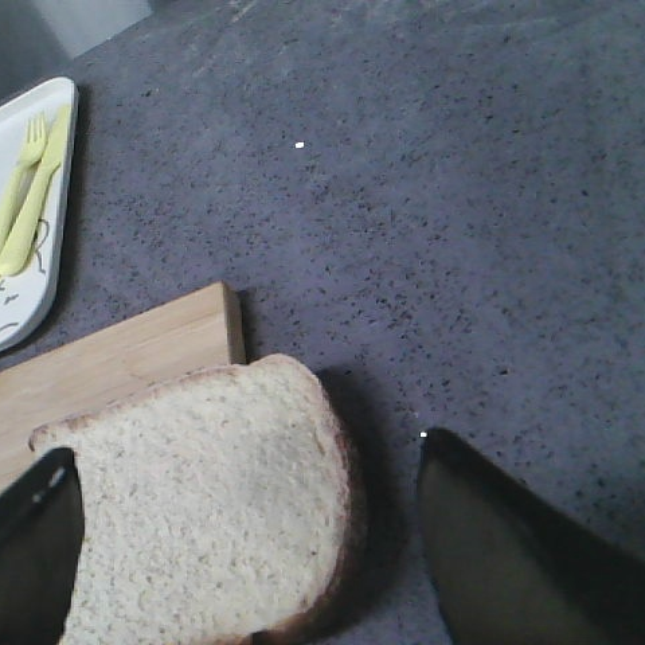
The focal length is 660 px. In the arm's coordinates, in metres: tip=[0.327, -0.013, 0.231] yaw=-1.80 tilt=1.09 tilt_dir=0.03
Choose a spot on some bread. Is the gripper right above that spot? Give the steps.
Bread: pixel (226, 518)
Spot straight below the gripper: (449, 636)
Gap right in the picture ≈ -0.059 m
Gap up in the picture ≈ 0.037 m
Picture right, in the arm's axes = (cos(yaw), sin(yaw)) = (cos(-1.80), sin(-1.80)) = (-0.227, -0.974)
Picture up, in the arm's axes = (-sin(yaw), cos(yaw)) = (0.974, -0.227)
Move = gap right × picture right + gap up × picture up = -0.059 × (-0.227, -0.974) + 0.037 × (0.974, -0.227) = (0.049, 0.049) m
Target = tip + move = (0.327, -0.013) + (0.049, 0.049) = (0.376, 0.036) m
Distance to move = √(0.049² + 0.049²) = 0.069 m
Lined up (within 0.02 m)? 0.069 ≥ 0.02, so no
